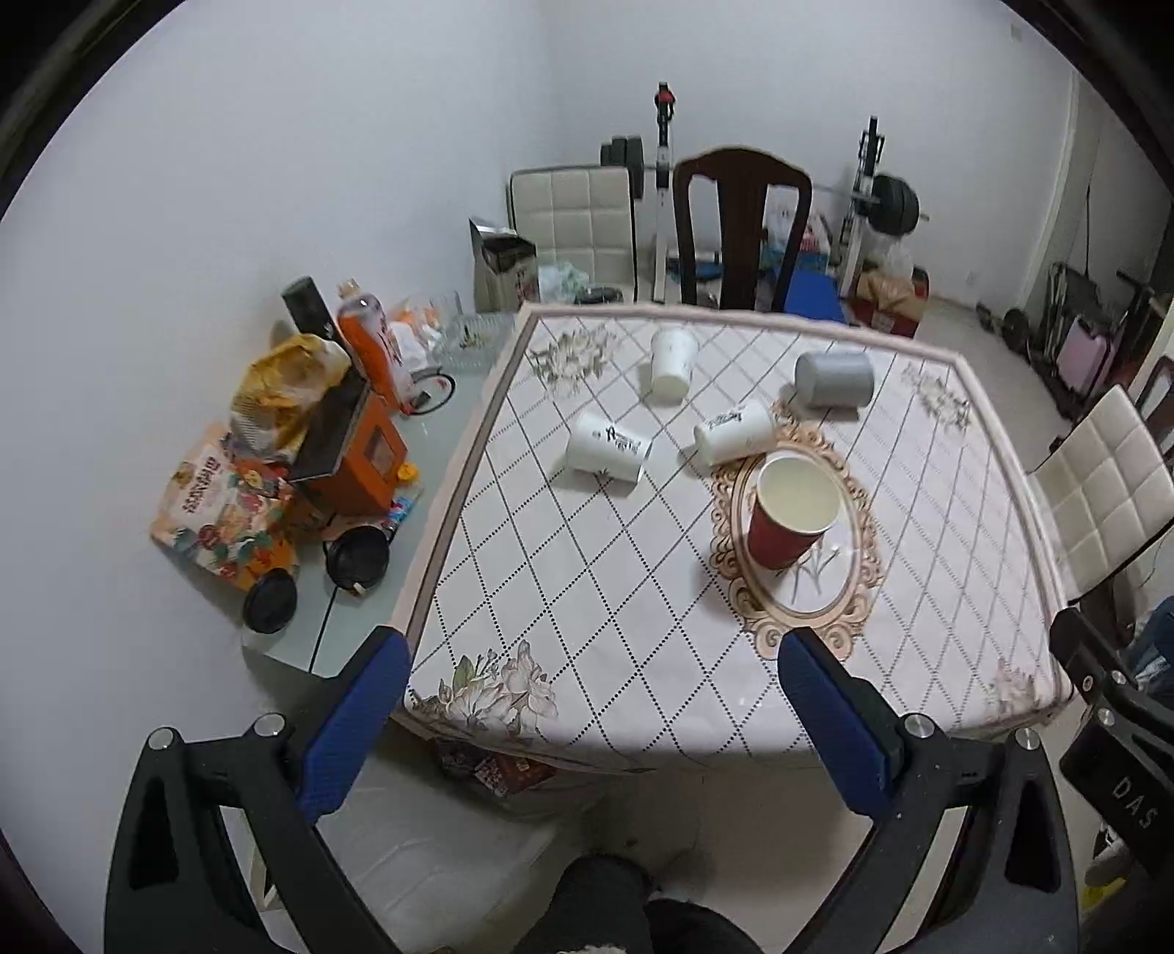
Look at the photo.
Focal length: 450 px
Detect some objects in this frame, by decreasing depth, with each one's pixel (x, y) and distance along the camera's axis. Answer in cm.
1. barbell: [891, 207], 134.7 cm
2. white cushioned chair: [582, 217], 123.7 cm
3. dark wooden chair: [742, 177], 97.2 cm
4. white paper cup: [675, 350], 58.4 cm
5. gray cup: [822, 379], 52.9 cm
6. orange bottle: [362, 320], 51.8 cm
7. white paper cup: [596, 444], 49.9 cm
8. white paper cup: [746, 429], 49.7 cm
9. black round lid: [360, 555], 49.7 cm
10. yellow plastic bag: [271, 408], 46.2 cm
11. orange box: [350, 457], 45.5 cm
12. black round lid: [271, 603], 42.0 cm
13. colorful snack package: [223, 509], 39.6 cm
14. red paper cup: [797, 500], 38.1 cm

